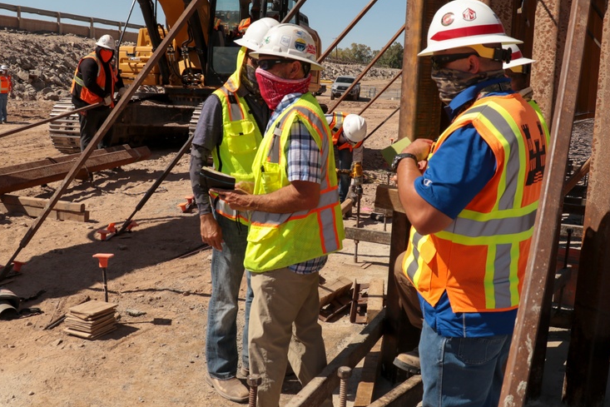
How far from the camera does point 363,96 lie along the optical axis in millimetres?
38331

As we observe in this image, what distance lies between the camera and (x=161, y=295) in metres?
5.59

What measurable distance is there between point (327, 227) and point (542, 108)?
153cm

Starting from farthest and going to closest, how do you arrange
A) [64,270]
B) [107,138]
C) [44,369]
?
1. [107,138]
2. [64,270]
3. [44,369]

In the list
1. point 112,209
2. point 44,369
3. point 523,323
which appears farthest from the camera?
point 112,209

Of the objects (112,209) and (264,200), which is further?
(112,209)

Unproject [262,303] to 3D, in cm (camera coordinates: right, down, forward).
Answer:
(-20, 47, 307)

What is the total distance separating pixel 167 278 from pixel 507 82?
4390mm

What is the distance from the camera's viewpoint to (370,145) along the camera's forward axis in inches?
620

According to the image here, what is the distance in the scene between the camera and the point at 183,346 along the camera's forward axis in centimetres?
457

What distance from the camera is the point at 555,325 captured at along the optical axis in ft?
12.1

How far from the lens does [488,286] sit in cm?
226

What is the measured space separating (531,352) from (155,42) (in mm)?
11168

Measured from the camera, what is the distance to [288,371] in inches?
162

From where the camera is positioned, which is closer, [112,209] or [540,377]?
[540,377]

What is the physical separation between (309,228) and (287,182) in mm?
246

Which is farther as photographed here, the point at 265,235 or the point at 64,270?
the point at 64,270

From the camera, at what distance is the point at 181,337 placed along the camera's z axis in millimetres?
4712

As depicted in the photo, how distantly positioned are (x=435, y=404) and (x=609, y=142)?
5.58ft

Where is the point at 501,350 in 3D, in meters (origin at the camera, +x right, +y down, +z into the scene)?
(0.76, 0.57, 2.43)

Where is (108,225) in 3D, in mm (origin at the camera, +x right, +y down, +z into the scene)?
(-2256, 254, 7503)

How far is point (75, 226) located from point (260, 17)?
527cm

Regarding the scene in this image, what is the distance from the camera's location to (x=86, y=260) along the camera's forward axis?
654 centimetres
